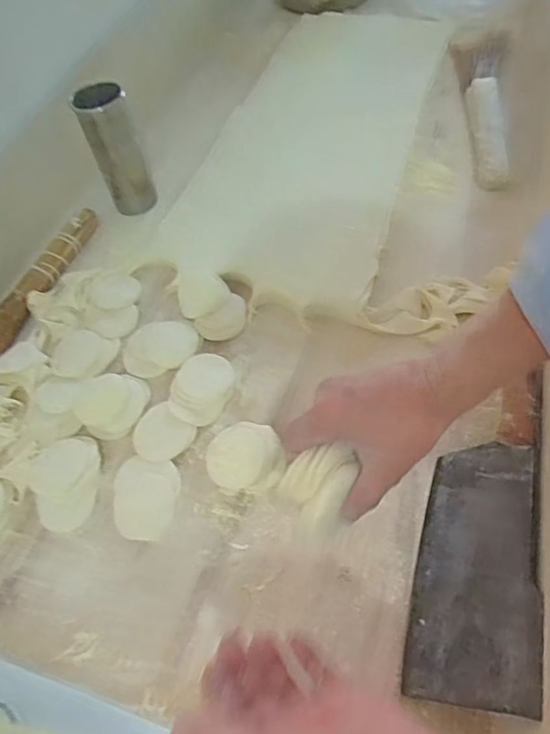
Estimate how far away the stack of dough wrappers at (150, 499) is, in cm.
47.8
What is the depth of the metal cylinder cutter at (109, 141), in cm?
68.0
